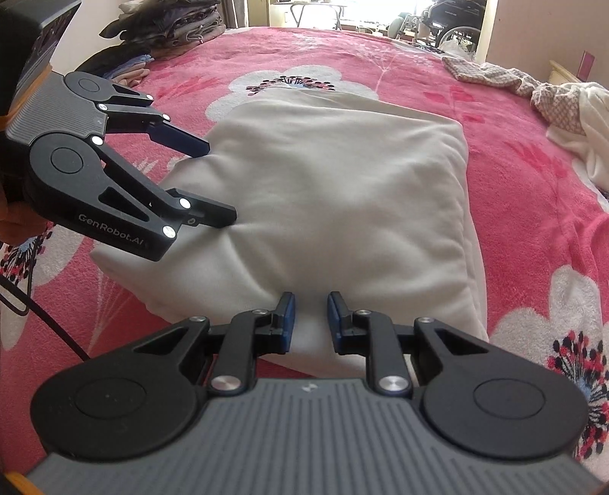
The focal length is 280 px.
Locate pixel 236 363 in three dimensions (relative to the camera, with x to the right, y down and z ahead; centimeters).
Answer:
(-1.9, 3.1, 6.5)

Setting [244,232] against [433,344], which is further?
[244,232]

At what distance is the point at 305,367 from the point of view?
0.421 feet

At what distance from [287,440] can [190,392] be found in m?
0.024

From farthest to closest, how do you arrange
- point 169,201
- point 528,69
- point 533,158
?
1. point 528,69
2. point 533,158
3. point 169,201

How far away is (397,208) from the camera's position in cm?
16.0

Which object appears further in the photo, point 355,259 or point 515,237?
point 515,237

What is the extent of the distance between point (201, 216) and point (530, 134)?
52.3 centimetres

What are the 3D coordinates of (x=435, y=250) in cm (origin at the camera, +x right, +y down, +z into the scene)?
(6.9, 0.6, 14.8)

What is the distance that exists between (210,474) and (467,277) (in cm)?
15.7

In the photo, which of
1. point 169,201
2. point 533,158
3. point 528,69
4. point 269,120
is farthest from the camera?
point 528,69

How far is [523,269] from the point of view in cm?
20.3

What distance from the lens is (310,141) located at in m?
0.198

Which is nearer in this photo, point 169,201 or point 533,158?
point 169,201

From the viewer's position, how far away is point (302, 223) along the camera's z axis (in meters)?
0.153

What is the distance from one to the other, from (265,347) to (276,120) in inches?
7.25

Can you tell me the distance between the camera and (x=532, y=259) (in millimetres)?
209

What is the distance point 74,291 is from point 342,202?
8.88 inches

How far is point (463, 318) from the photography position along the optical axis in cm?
13.1

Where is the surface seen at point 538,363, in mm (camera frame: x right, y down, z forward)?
(176, 95, 153)

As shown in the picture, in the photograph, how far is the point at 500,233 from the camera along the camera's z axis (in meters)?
0.226

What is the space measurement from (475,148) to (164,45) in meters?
0.737

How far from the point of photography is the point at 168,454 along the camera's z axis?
0.035m
